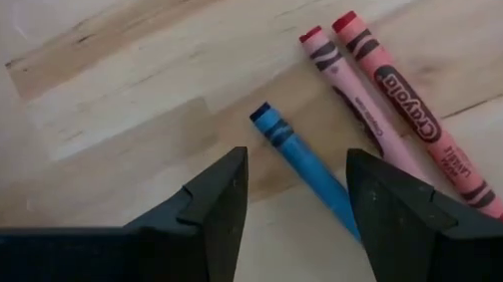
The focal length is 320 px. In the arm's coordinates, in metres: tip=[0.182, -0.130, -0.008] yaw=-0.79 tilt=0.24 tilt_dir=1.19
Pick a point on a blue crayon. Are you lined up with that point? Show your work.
Blue crayon: pixel (271, 126)
Where the gripper would land: (299, 161)
Offset right in the image ≈ -0.009 m
Offset up in the image ≈ 0.012 m
Image right, in the arm's axes = (cos(yaw), sin(yaw)) = (cos(-0.79), sin(-0.79)) = (0.704, -0.710)
Image up, in the arm's axes = (-sin(yaw), cos(yaw)) = (0.710, 0.704)
Move = offset right · image right + offset up · image up = -0.009 · (0.704, -0.710) + 0.012 · (0.710, 0.704) = (0.002, 0.015) m
New position = tip + move = (0.182, -0.130) + (0.002, 0.015) = (0.184, -0.115) m
Length of the move = √(0.002² + 0.015²) = 0.015 m
Lined up (within 0.02 m)? 0.015 < 0.02, so yes
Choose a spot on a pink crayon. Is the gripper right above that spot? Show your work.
Pink crayon: pixel (322, 51)
Where the gripper would land: (299, 161)
Offset right in the image ≈ 0.007 m
Offset up in the image ≈ 0.037 m
Image right, in the arm's axes = (cos(yaw), sin(yaw)) = (cos(-0.79), sin(-0.79)) = (0.704, -0.710)
Image up, in the arm's axes = (-sin(yaw), cos(yaw)) = (0.710, 0.704)
Move = offset right · image right + offset up · image up = 0.007 · (0.704, -0.710) + 0.037 · (0.710, 0.704) = (0.031, 0.021) m
New position = tip + move = (0.182, -0.130) + (0.031, 0.021) = (0.213, -0.109) m
Length of the move = √(0.031² + 0.021²) = 0.037 m
Lined up (within 0.02 m)? 0.037 ≥ 0.02, so no
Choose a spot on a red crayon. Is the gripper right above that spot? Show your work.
Red crayon: pixel (373, 59)
Where the gripper would land: (299, 161)
Offset right in the image ≈ 0.024 m
Offset up in the image ≈ 0.034 m
Image right, in the arm's axes = (cos(yaw), sin(yaw)) = (cos(-0.79), sin(-0.79)) = (0.704, -0.710)
Image up, in the arm's axes = (-sin(yaw), cos(yaw)) = (0.710, 0.704)
Move = offset right · image right + offset up · image up = 0.024 · (0.704, -0.710) + 0.034 · (0.710, 0.704) = (0.041, 0.007) m
New position = tip + move = (0.182, -0.130) + (0.041, 0.007) = (0.223, -0.123) m
Length of the move = √(0.041² + 0.007²) = 0.042 m
Lined up (within 0.02 m)? 0.042 ≥ 0.02, so no
